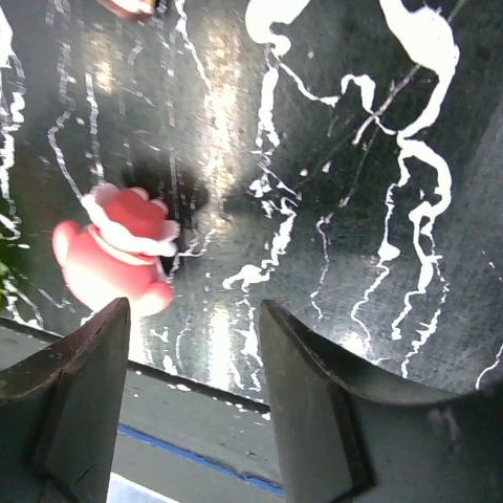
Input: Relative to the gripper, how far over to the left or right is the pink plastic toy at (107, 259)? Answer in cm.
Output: Left 3.6 cm
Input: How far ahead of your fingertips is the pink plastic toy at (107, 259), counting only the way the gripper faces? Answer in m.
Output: 0.027 m
